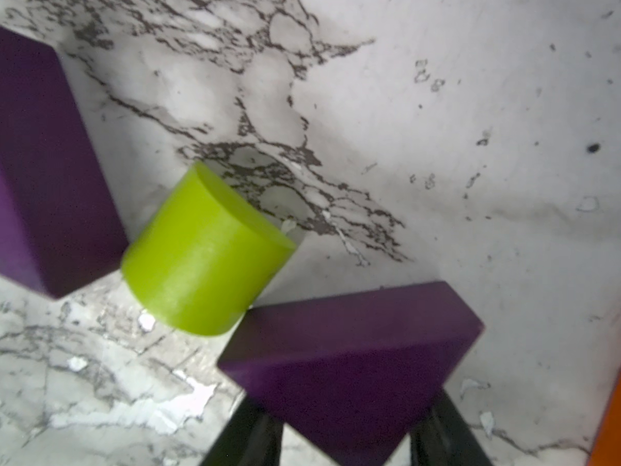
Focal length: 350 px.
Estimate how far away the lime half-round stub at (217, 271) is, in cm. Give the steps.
Physical size ≈ 3.2 cm
Opposite edges: (152, 218), (253, 301)
Size in the image = √((253 − 152)² + (301 − 218)²) = 131 px
Distance from the camera = focal length × physical size / size in the image = 350 × 3.2 / 131 = 8.5 cm
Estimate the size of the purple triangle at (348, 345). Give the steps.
Physical size ≈ 3.9 cm
Opposite edges: (290, 425), (391, 288)
Size in the image = √((391 − 290)² + (425 − 288)²) = 170 px
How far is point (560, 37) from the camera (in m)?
0.097
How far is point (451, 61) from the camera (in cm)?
9.7
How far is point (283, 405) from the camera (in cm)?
7.1
